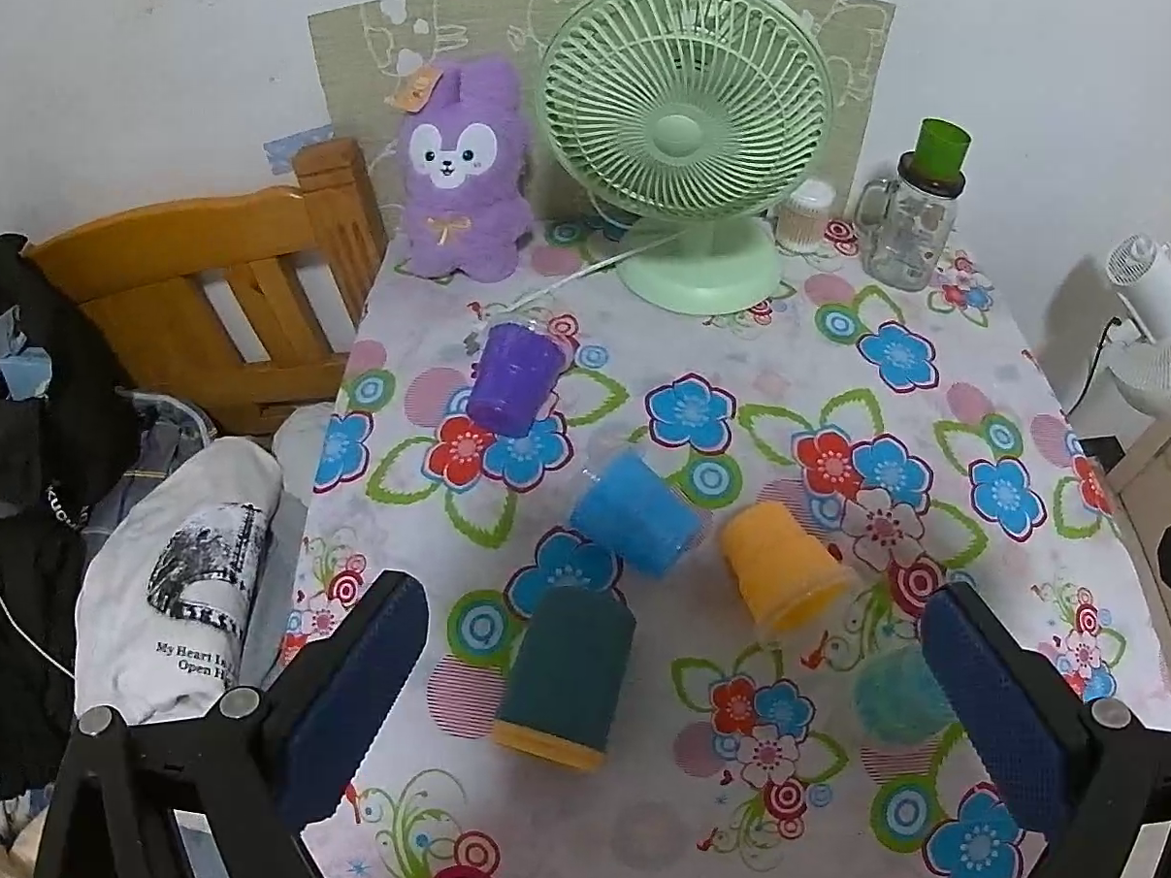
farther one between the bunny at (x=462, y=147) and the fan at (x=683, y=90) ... bunny
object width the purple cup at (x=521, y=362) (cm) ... 6.1
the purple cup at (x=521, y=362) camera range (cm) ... 45.2
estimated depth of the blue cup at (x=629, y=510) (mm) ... 380
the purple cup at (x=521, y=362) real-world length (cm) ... 8.6
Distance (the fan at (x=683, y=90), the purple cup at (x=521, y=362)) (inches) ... 9.2
